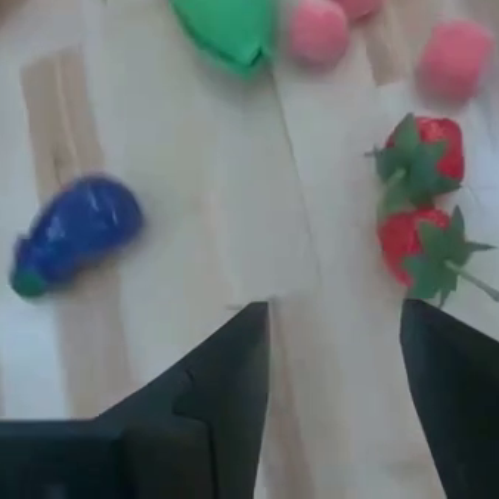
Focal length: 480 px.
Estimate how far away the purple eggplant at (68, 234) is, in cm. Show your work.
Actual size ~ 6.7 cm
Endpoints: (10, 275), (130, 192)
Size in the image = sqrt((130 - 10)**2 + (275 - 192)**2) = 146 px
Depth = focal length * actual size / size in the image = 480 * 6.7 / 146 = 22.0 cm
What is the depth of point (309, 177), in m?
0.216
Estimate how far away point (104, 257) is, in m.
0.233
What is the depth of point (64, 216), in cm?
20.9
